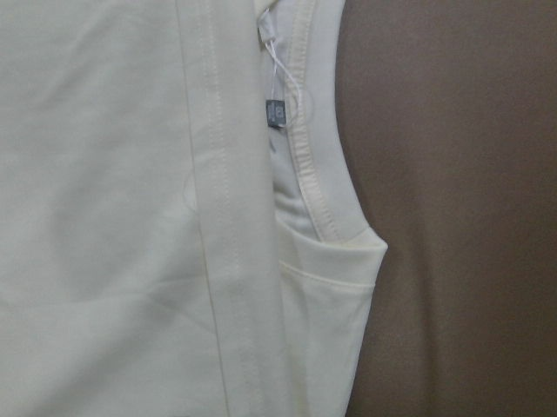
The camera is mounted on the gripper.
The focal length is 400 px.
**Question:** what depth is the spot at pixel (x=263, y=177) at
Give it in inches. Tell me briefly.
**Answer:** It's roughly 8.9 inches from the lens.

**Question:** How far is the spot at pixel (x=119, y=207) from where the picture was taken (inches)? Tell me briefly.
**Answer:** Approximately 9.0 inches.

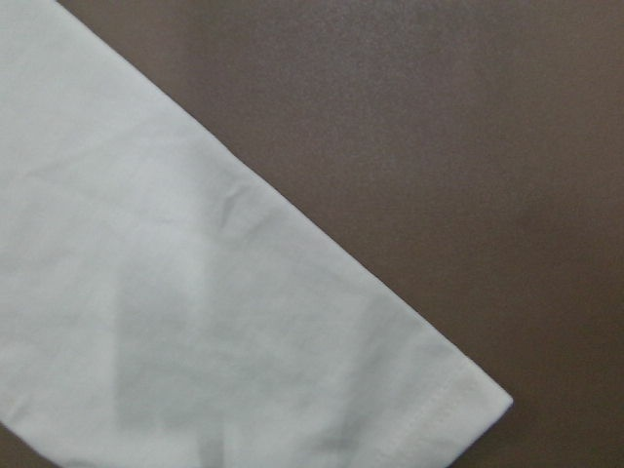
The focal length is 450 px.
**Question:** what depth is the spot at pixel (x=386, y=133) at
Give it in inches. Tell me briefly.
**Answer:** It's roughly 6.2 inches from the lens.

**Question:** How far is the spot at pixel (x=156, y=429) from where the picture was taken (inches)? Tell me briefly.
**Answer:** Approximately 6.3 inches.

